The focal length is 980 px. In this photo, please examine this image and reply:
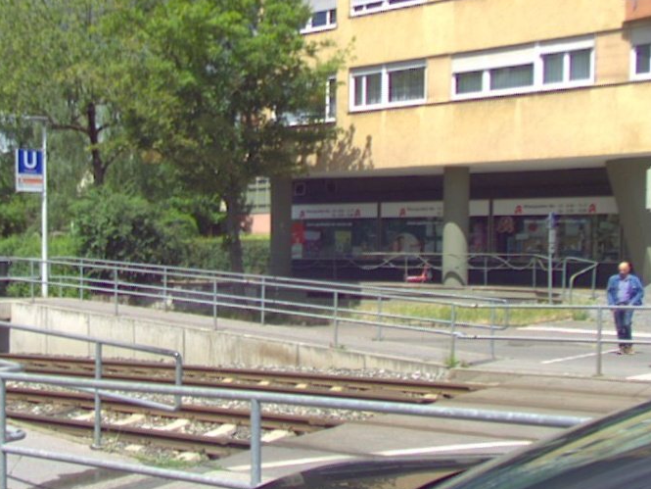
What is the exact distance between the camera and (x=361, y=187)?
34.2 m

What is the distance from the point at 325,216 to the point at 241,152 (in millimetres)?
5119

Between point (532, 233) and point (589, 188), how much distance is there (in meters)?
2.18

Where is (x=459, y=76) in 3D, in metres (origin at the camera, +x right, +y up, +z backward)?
(3.59, 4.52, -28.81)

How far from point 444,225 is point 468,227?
11.4ft

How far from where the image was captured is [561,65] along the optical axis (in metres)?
27.3

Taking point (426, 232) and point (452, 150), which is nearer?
point (452, 150)

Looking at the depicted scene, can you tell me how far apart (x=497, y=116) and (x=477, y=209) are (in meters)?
4.85

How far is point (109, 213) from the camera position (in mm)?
32613

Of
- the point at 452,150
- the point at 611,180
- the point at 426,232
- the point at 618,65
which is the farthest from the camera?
the point at 426,232

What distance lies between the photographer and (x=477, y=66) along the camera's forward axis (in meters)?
28.1

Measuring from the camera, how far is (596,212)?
30.4 metres

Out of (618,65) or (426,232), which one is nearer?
(618,65)

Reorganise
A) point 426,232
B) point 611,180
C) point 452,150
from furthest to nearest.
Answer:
1. point 426,232
2. point 611,180
3. point 452,150

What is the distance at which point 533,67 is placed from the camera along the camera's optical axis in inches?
1088

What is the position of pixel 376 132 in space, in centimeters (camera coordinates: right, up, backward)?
(140, 318, -2973)

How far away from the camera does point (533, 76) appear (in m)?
27.6

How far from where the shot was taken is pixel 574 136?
26622 millimetres

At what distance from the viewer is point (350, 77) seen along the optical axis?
30297 millimetres

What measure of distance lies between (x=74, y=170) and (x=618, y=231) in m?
26.5

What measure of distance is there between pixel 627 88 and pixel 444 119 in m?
4.74

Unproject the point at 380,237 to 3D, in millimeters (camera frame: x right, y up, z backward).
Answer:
(1700, 226, -33402)
